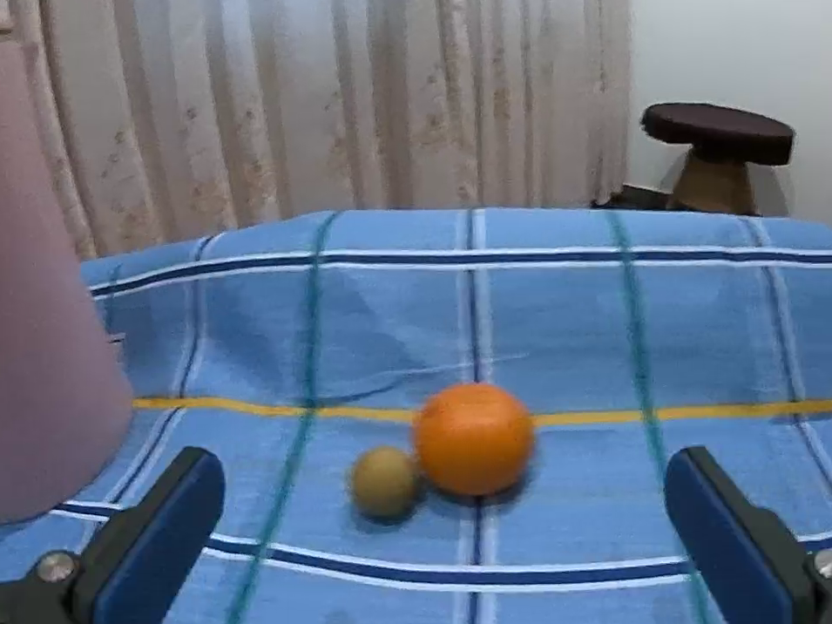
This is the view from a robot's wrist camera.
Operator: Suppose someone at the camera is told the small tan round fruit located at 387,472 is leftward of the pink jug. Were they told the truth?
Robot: no
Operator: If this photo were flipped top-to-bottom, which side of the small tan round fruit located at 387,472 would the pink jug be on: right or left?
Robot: left
